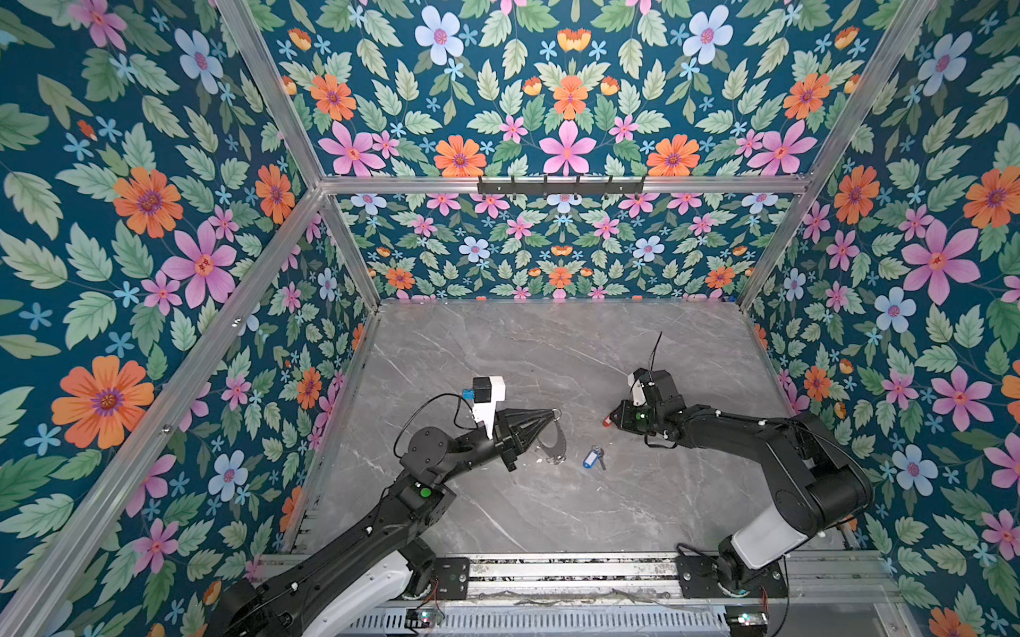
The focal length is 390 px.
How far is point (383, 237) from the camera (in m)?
1.082
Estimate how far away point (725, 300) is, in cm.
126.2
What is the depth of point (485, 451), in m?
0.608
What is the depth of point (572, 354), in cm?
110.5
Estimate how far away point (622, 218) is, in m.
1.050
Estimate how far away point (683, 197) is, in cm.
99.8
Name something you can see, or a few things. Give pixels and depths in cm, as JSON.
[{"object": "blue-capped key", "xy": [592, 456], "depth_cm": 91.5}, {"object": "black hook rail", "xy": [515, 188], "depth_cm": 93.5}]
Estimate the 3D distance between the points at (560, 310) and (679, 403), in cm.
54.5
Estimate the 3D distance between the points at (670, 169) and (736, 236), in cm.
31.1
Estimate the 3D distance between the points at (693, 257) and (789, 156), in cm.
33.0
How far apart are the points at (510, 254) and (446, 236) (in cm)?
18.6
